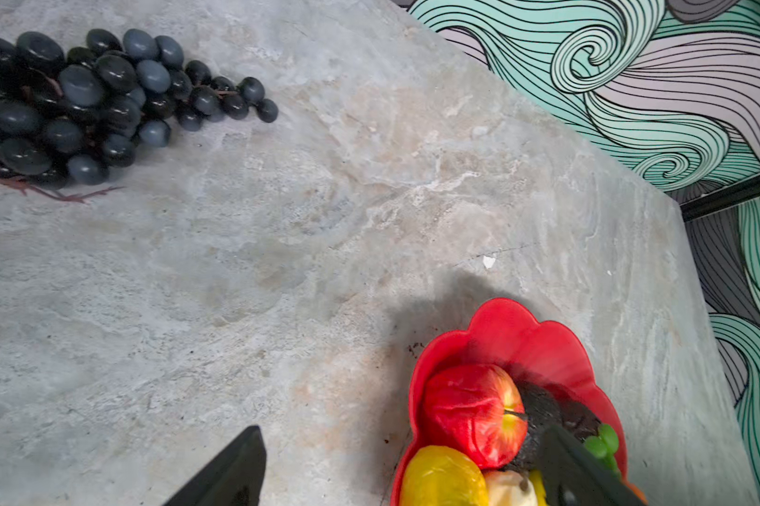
Q1. Based on this wrist cam shot, is the red scalloped fruit bowl located at [538, 351] left of where the TCP is now? Answer yes or no.
A1. no

Q2. How far ahead of the fingertips, along the approach axis, is the apple located at [472, 406] (centimeters)?
A2. 9.1 centimeters

Q3. How far back from the lens is the red scalloped fruit bowl located at [538, 351] (centimeters)?
A3. 31.9 centimeters

Q4. L/R offset to the apple located at [472, 406] from the tips (centimeters)?
A4. 5.1 centimeters right

